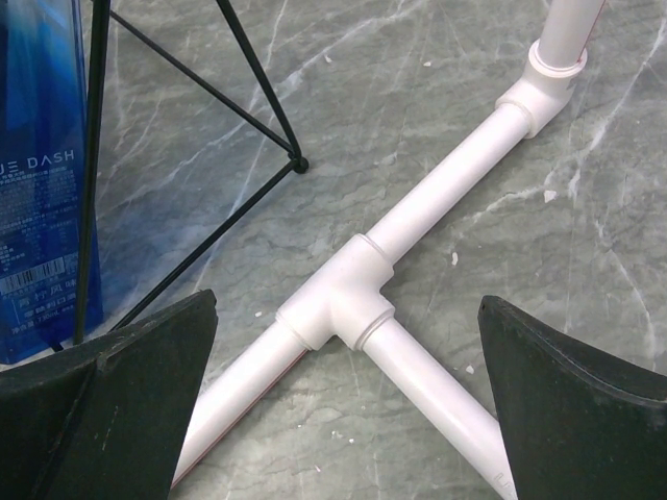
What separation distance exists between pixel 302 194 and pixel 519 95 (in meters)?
0.15

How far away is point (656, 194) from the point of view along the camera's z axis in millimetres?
270

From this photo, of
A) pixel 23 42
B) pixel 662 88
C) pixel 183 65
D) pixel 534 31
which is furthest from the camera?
pixel 183 65

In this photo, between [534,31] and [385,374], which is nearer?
[385,374]

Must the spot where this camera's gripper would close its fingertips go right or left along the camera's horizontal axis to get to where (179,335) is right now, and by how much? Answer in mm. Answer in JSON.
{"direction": "left", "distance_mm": 45}

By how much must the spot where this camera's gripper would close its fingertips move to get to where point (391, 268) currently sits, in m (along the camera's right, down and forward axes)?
(0.030, -0.007, 0.115)

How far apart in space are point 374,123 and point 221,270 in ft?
0.49

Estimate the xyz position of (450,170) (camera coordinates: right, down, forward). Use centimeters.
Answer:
(7.2, -4.9, 27.3)

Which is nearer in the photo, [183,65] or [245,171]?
[245,171]

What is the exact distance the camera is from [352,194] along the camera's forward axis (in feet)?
1.01

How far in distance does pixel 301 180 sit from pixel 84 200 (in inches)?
5.69

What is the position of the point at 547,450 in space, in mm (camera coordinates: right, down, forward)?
(45, 43, 93)

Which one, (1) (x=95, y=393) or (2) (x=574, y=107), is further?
(2) (x=574, y=107)

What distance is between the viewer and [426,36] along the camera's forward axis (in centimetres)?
34.2

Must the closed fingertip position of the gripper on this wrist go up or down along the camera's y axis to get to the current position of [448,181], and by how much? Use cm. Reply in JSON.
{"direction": "up", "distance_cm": 5.9}

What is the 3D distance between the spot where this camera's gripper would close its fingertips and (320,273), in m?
0.11

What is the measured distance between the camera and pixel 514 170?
0.962ft

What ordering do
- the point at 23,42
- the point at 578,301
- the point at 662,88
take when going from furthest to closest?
the point at 662,88, the point at 578,301, the point at 23,42

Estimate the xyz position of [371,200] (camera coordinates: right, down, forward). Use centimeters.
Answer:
(2.6, -3.4, 30.6)

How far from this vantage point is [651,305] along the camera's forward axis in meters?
0.25

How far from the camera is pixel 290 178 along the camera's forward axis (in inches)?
12.71

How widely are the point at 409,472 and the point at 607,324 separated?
0.14 metres

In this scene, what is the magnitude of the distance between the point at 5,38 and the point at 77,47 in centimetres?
2.4

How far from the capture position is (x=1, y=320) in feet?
0.82

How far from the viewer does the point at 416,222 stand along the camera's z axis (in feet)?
0.88

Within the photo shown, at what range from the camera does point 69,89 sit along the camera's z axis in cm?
19.9

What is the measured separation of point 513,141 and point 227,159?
20.0 centimetres
